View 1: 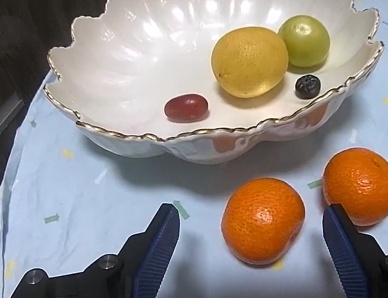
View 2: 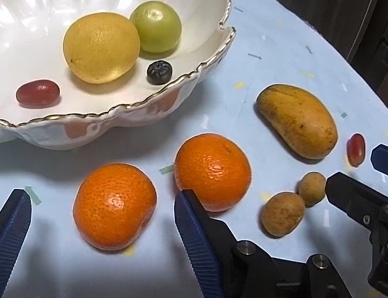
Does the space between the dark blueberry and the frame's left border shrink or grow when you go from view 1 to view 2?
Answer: Shrink
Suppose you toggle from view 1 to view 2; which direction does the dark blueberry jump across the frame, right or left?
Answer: Left
